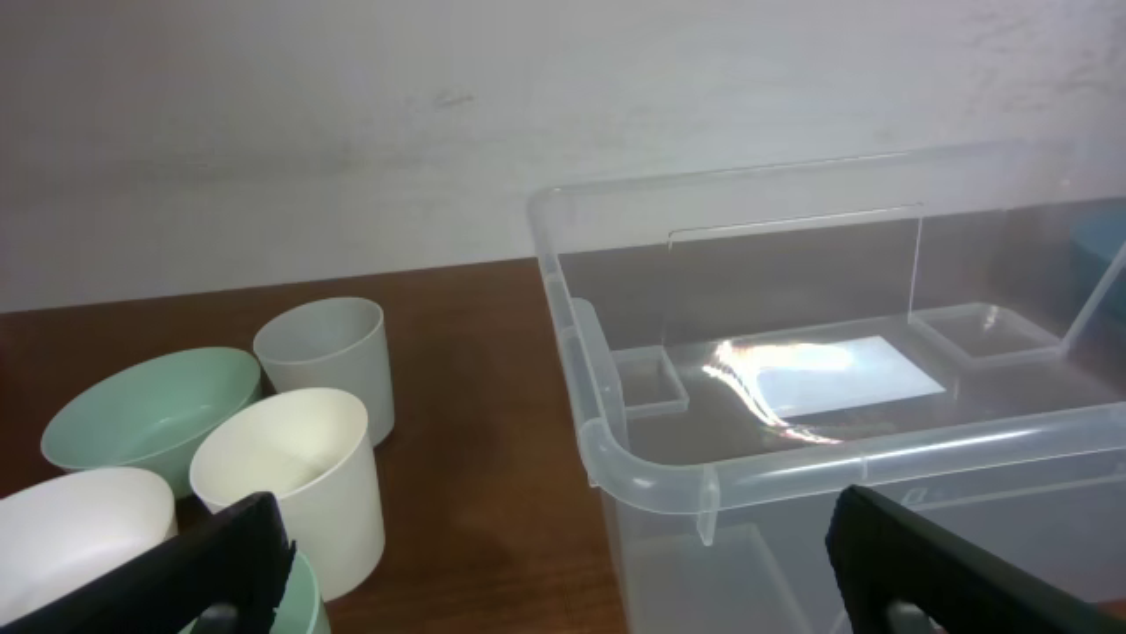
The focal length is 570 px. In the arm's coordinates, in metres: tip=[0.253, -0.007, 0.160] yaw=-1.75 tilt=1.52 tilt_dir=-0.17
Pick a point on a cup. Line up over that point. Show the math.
Cup: at (335, 363)
Going straight down, the gripper lands: below the image
Offset right in the image: about -0.138 m
Offset up in the image: about 0.204 m
Image right, in the arm's axes = (cos(yaw), sin(yaw)) = (cos(-1.75), sin(-1.75)) = (-0.178, -0.984)
Image up, in the arm's axes = (-sin(yaw), cos(yaw)) = (0.984, -0.178)
Move = offset right * image right + offset up * image up = -0.138 * (-0.178, -0.984) + 0.204 * (0.984, -0.178) = (0.225, 0.099) m
New position = tip + move = (0.253, -0.007) + (0.225, 0.099) = (0.478, 0.092) m
Distance to move = sqrt(0.225^2 + 0.099^2) = 0.246 m
Lined up already (within 0.02 m)? 0.246 >= 0.02, so no
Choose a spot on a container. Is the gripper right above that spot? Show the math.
Container: at (838, 328)
Going straight down, the gripper lands: below the image
Offset right in the image: about 0.205 m
Offset up in the image: about 0.327 m
Image right, in the arm's axes = (cos(yaw), sin(yaw)) = (cos(-1.75), sin(-1.75)) = (-0.178, -0.984)
Image up, in the arm's axes = (-sin(yaw), cos(yaw)) = (0.984, -0.178)
Move = offset right * image right + offset up * image up = 0.205 * (-0.178, -0.984) + 0.327 * (0.984, -0.178) = (0.285, -0.260) m
New position = tip + move = (0.253, -0.007) + (0.285, -0.260) = (0.538, -0.267) m
Distance to move = sqrt(0.285^2 + (-0.260)^2) = 0.386 m
Lined up (within 0.02 m)? 0.386 >= 0.02, so no
